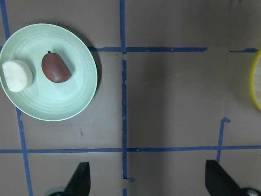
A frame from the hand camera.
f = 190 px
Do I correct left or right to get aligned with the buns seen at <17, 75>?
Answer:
Left.
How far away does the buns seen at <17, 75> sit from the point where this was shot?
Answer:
37.6 cm.
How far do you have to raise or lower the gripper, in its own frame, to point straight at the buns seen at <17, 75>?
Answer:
7.8 cm up.
